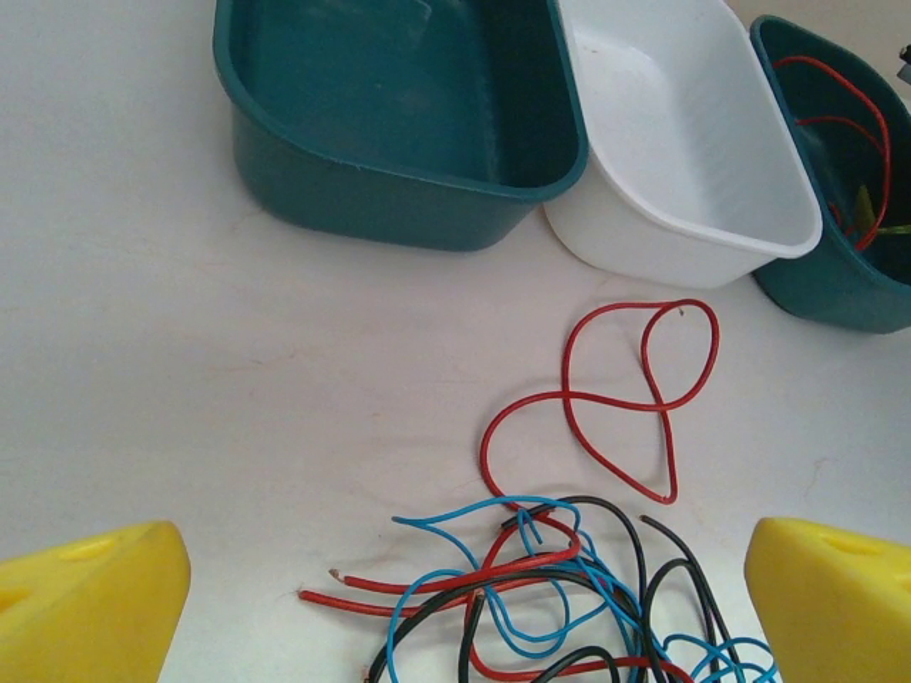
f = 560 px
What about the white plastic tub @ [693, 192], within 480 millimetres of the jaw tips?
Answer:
Yes.
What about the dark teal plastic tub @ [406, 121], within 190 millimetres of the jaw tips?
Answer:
No.
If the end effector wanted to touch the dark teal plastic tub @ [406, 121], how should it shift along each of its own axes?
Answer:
32 millimetres left / 47 millimetres up / 267 millimetres forward.
